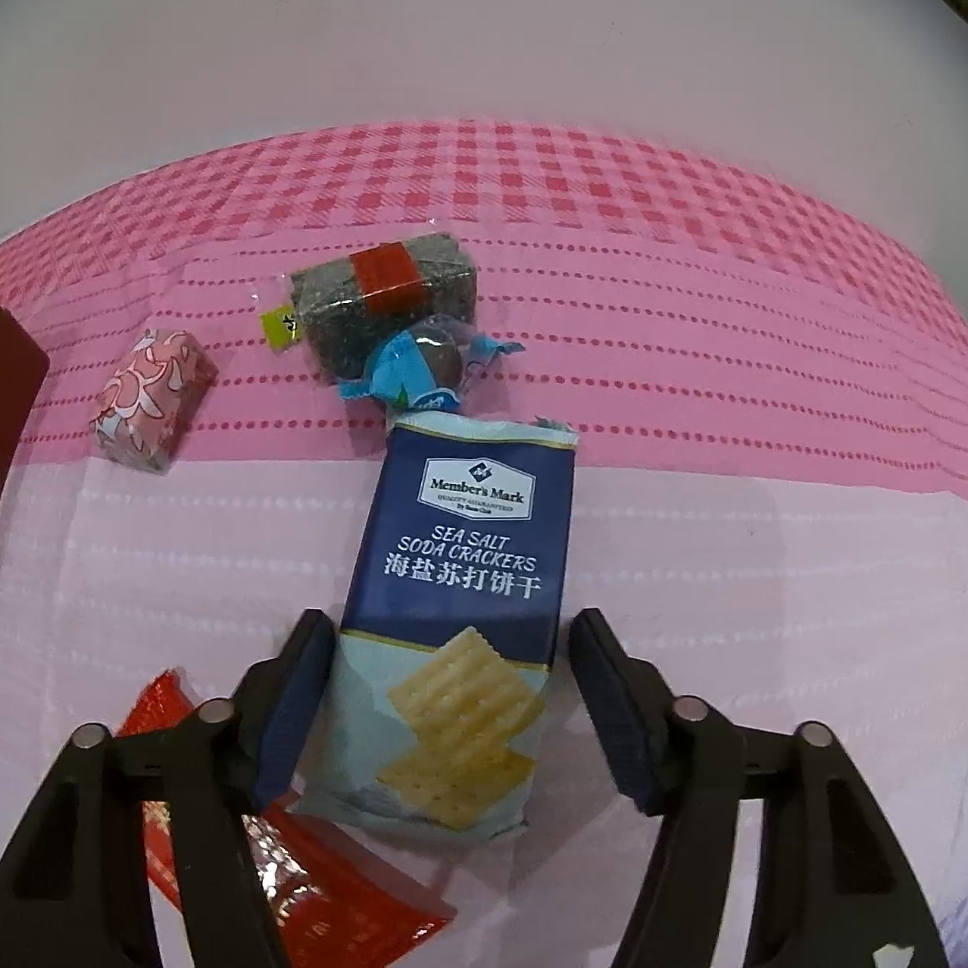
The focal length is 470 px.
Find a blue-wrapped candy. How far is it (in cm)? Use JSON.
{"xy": [423, 362], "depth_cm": 12.8}
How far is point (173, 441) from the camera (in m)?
0.147
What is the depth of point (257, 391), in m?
0.159
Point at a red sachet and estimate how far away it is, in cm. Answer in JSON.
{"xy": [332, 885], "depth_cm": 8.4}
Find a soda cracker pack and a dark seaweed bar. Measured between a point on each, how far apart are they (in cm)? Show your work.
Soda cracker pack: at (460, 628), depth: about 10.8 cm
Dark seaweed bar: at (392, 301), depth: about 13.3 cm
Difference across the image: about 9.3 cm
Depth difference = 13.3 - 10.8 = 2.5 cm
Straight-line distance = sqrt(difference across the image^2 + depth difference^2) = sqrt(9.3^2 + 2.5^2) = 9.6 cm
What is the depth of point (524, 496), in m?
0.121
